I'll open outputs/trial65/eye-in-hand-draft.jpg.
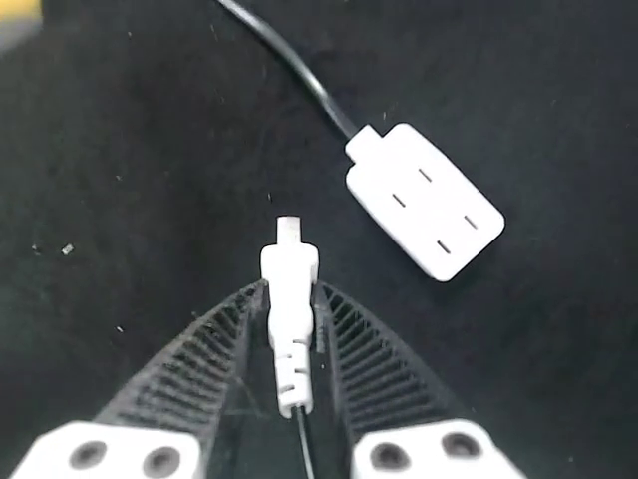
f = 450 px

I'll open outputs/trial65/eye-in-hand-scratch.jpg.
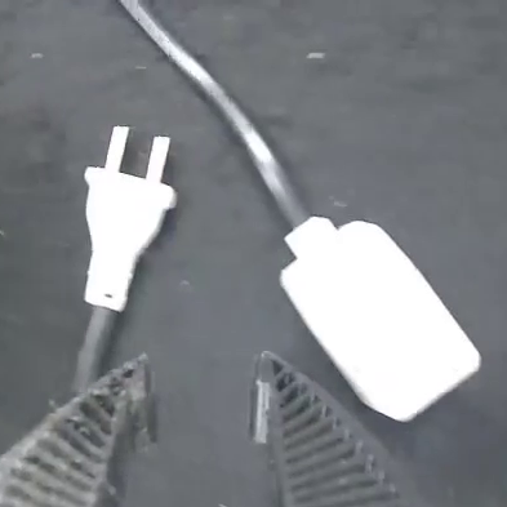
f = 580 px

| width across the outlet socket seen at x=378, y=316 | 3 cm |
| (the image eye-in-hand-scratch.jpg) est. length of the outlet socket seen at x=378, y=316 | 6 cm |
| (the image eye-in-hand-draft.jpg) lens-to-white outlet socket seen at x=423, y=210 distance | 14 cm |
